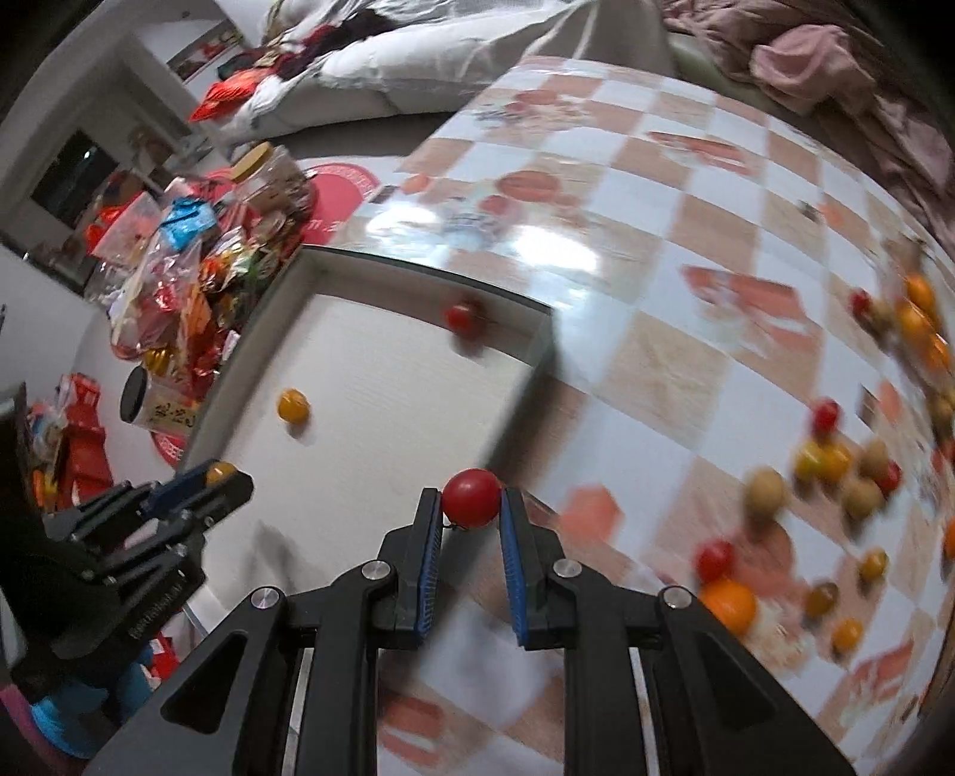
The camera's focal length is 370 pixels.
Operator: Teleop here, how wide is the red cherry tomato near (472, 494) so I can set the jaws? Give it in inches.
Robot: It's about 0.8 inches across.
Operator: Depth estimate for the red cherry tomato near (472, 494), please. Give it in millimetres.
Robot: About 116 millimetres.
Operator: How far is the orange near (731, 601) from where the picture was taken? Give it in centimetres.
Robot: Roughly 11.6 centimetres from the viewpoint.
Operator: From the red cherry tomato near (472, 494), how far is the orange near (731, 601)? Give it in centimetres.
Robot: I get 13.1 centimetres.
